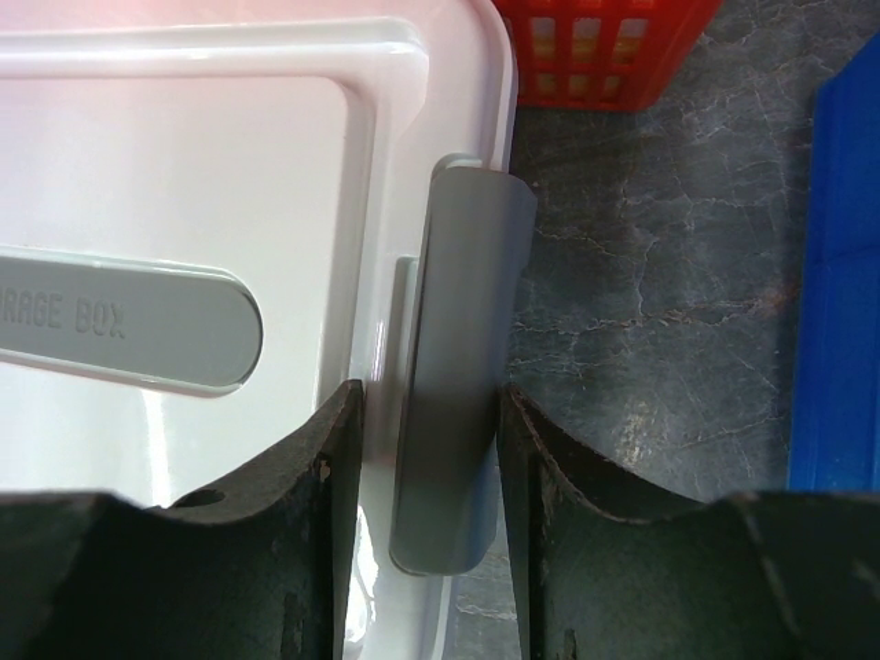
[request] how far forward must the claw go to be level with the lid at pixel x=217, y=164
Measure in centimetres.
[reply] It's 5.6 cm.
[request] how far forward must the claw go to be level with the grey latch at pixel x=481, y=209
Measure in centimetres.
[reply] It's 2.7 cm.
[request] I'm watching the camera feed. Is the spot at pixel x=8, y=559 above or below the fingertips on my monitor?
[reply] In the photo, the spot at pixel x=8, y=559 is below the fingertips.
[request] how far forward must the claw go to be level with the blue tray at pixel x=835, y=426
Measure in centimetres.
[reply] It's 1.9 cm.
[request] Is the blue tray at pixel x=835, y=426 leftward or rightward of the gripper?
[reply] Right, judging by the image.
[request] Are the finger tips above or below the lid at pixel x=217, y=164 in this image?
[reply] The finger tips appear below the lid at pixel x=217, y=164 in the image.
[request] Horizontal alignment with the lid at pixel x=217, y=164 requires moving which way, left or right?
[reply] Confirmed: left.
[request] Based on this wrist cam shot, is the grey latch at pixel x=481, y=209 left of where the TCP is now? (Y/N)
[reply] N
